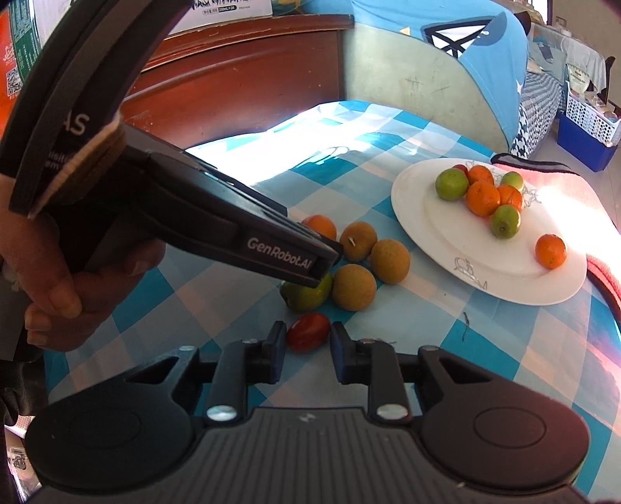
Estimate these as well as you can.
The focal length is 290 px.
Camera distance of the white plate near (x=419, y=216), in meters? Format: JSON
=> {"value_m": 0.226}
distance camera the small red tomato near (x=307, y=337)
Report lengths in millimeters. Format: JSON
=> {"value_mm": 146}
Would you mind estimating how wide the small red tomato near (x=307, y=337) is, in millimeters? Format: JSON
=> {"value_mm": 27}
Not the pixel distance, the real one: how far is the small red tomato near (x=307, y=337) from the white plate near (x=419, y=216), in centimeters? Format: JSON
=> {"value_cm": 14.4}
